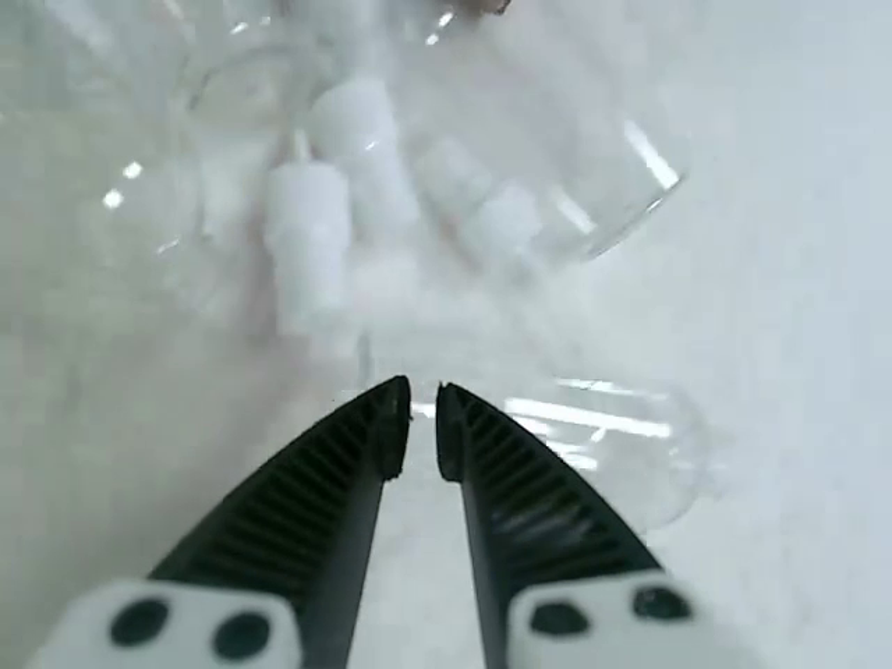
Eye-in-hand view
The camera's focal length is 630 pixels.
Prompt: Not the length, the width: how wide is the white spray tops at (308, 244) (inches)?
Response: 0.9

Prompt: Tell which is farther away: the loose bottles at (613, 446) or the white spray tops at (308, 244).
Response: loose bottles

